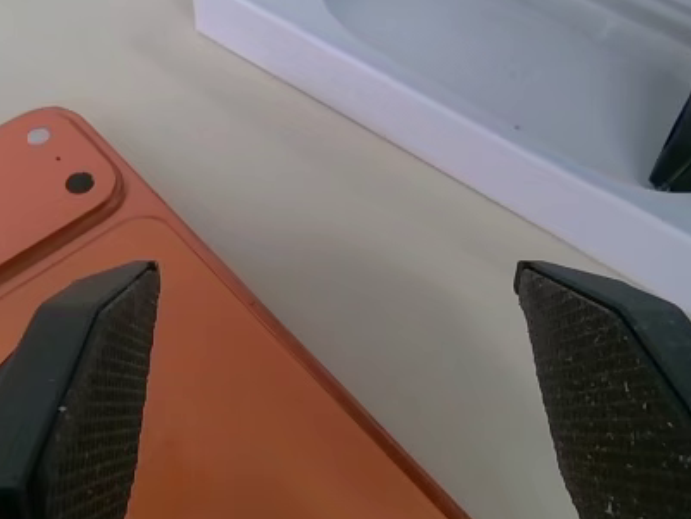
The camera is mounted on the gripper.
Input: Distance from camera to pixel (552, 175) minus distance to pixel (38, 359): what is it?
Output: 9.9cm.
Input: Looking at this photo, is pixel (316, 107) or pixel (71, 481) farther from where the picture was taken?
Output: Pixel (316, 107).
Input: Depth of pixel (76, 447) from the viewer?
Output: 6.5cm.
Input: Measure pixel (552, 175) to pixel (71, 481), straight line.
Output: 13.5cm.
